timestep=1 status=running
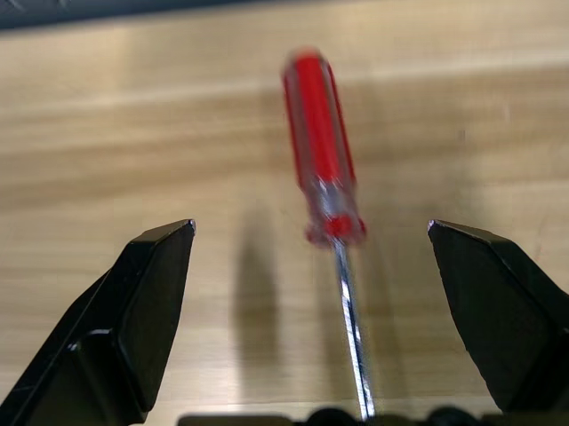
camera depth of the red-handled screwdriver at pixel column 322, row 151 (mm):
140
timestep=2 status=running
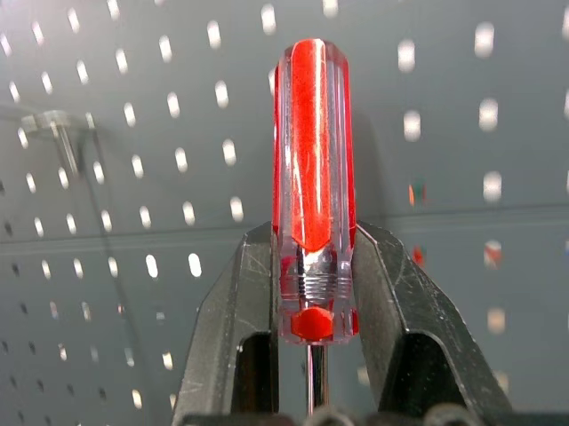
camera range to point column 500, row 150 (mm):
128
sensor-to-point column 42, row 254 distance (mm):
200
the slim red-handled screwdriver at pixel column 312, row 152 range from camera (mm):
93
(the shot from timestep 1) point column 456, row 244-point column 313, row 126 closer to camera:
point column 456, row 244
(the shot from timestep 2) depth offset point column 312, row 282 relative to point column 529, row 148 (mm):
-39
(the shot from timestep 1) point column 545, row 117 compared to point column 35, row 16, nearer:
point column 545, row 117
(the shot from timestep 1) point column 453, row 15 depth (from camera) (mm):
175
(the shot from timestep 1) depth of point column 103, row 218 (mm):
159
